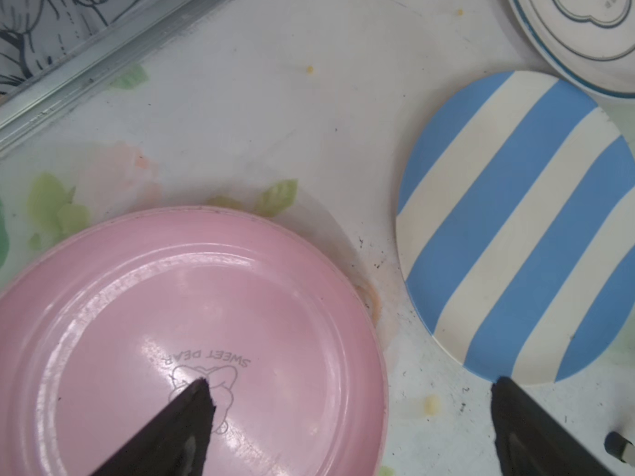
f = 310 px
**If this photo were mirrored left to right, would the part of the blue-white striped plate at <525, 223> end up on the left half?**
yes

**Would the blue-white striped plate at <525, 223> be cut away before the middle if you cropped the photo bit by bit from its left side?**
no

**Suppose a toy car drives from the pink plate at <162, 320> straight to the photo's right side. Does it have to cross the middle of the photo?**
yes

